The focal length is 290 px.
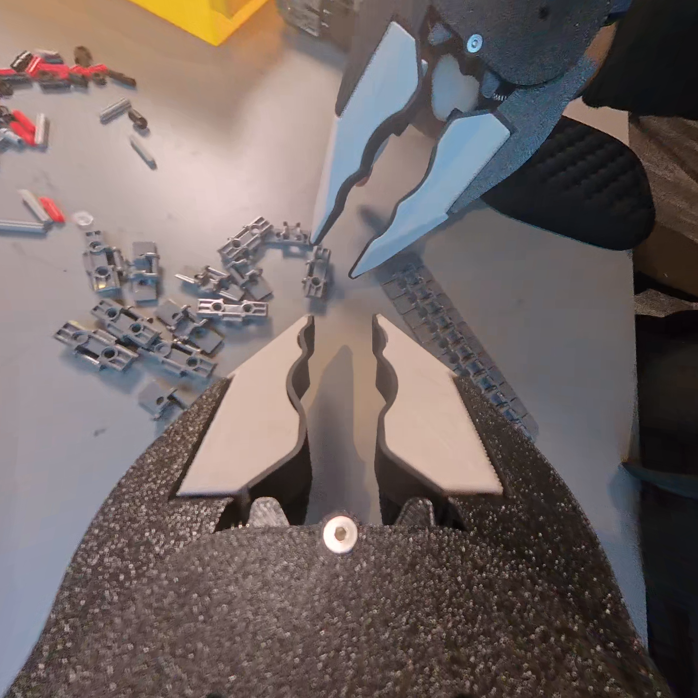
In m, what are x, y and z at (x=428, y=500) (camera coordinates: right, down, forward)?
(0.018, 0.034, 0.065)

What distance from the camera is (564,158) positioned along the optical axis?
25.5cm

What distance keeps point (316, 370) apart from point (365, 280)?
0.236 ft

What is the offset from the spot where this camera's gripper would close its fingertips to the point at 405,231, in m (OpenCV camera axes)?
(0.031, -0.049, 0.007)

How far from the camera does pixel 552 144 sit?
0.256 metres

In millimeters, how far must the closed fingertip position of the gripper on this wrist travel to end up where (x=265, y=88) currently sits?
217

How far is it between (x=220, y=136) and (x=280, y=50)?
11.4 cm

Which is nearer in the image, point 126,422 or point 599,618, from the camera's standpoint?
point 599,618

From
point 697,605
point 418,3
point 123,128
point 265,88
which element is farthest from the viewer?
point 265,88

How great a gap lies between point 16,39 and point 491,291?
367mm

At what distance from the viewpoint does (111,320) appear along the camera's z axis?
150 millimetres

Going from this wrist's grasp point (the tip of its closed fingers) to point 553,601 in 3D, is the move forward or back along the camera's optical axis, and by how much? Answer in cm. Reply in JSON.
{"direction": "back", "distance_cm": 10.8}

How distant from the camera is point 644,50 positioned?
179 millimetres

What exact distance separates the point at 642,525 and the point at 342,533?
9.64 inches

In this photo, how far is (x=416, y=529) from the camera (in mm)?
53

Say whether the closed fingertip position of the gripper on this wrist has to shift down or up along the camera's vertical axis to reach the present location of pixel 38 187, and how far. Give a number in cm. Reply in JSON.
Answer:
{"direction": "up", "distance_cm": 7.9}

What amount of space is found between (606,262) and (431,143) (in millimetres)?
185

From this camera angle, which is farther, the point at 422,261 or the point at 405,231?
the point at 422,261

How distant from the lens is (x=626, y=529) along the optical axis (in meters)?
0.184

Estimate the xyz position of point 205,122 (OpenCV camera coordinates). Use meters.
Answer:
(-0.102, -0.162, 0.209)

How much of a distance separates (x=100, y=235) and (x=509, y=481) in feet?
0.720

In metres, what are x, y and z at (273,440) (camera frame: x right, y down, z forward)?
(-0.019, 0.023, 0.074)

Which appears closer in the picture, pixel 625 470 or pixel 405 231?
pixel 405 231

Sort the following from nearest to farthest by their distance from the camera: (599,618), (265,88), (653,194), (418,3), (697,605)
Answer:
(599,618) < (418,3) < (697,605) < (265,88) < (653,194)

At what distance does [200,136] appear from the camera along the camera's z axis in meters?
0.205

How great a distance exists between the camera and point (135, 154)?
18.9 centimetres

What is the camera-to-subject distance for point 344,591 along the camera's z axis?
0.045 metres
